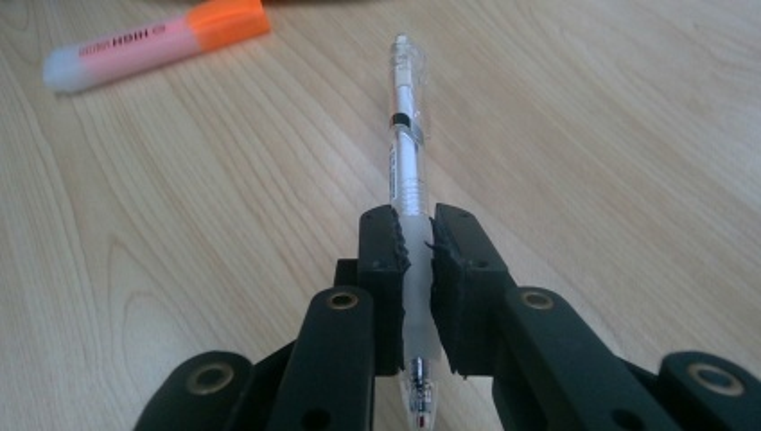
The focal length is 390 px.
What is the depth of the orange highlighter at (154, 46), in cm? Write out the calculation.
Physical span ≈ 2.1 cm
Endpoints: (148, 25), (160, 65)
Apparent span = √((160 - 148)² + (65 - 25)²) = 42 px
Distance from the camera = focal length × physical span / apparent span = 390 × 2.1 / 42 = 19.5 cm
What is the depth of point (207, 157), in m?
0.183
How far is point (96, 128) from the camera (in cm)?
19.8
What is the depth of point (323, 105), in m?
0.190
